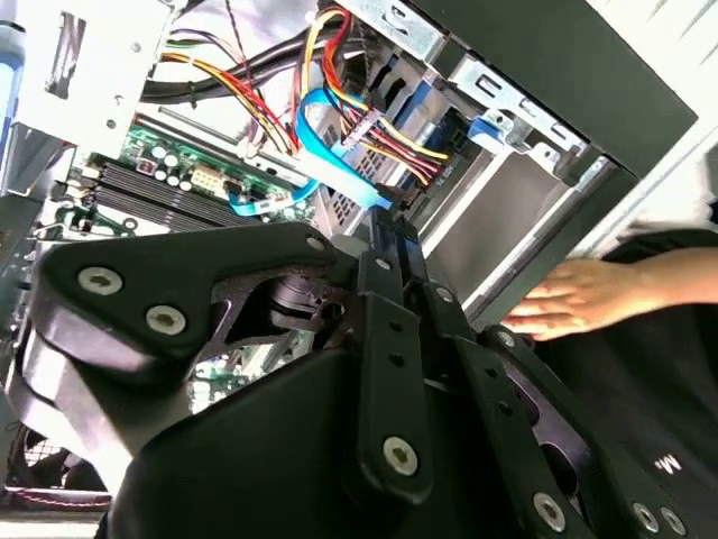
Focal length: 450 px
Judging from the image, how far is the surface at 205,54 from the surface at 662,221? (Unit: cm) 82.2 cm
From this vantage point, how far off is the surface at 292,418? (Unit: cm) 7.1 cm
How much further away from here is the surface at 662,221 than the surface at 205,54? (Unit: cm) 50.3 cm
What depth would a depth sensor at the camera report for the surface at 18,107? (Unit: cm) 15.5 cm
